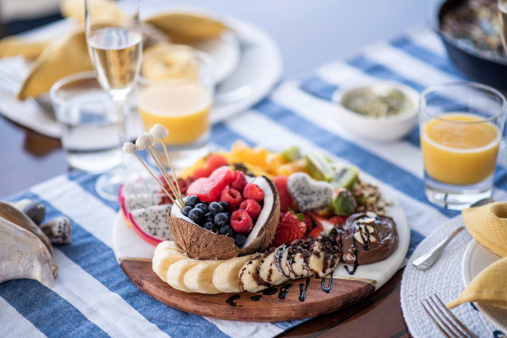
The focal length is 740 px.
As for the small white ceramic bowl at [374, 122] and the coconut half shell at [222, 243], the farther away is the small white ceramic bowl.
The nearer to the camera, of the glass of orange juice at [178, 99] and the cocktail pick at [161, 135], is the cocktail pick.
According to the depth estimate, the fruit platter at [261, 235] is 76.0 cm from the camera.
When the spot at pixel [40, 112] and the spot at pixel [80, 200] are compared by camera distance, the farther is the spot at pixel [40, 112].
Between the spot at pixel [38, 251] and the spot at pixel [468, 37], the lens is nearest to the spot at pixel [38, 251].
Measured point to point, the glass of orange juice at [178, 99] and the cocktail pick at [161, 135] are 26.2 cm apart.
